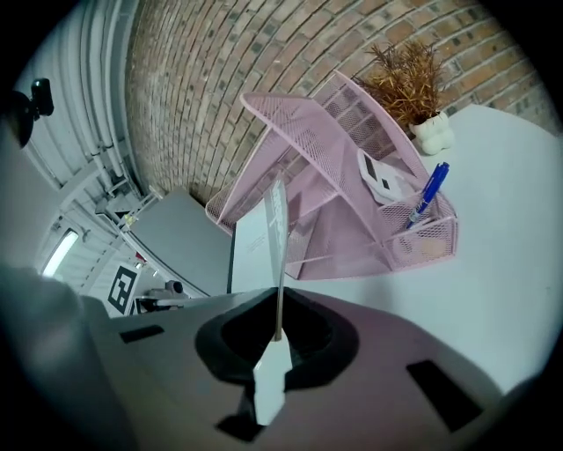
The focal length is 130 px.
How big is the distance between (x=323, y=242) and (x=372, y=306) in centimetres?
12.6

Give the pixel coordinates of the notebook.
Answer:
(278, 256)

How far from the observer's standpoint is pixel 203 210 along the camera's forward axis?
929 mm

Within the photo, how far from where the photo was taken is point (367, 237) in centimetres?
14.7

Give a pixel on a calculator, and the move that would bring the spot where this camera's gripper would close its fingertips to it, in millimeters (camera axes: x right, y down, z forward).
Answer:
(380,181), offset (153, -113, 55)

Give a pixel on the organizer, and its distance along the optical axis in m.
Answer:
(325, 175), 0.101 m

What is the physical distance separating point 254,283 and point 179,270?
0.851m

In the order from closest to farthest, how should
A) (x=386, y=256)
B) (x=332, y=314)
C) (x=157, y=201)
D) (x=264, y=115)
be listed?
(x=332, y=314)
(x=264, y=115)
(x=386, y=256)
(x=157, y=201)

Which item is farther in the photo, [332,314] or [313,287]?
[313,287]

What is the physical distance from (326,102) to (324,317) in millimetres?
518

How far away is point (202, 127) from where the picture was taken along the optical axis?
527mm

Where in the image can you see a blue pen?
[428,195]

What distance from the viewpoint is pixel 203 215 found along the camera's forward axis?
914 mm

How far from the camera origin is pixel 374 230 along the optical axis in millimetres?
128

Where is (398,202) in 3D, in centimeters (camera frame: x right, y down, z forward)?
(16.3, -2.8, 14.5)

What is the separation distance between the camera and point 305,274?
1.028 ft

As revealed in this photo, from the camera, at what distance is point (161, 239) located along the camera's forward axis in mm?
684

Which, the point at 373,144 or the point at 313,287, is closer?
the point at 313,287

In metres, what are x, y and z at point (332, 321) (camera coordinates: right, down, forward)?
(0.028, 0.053, 0.059)

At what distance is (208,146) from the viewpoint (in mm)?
604
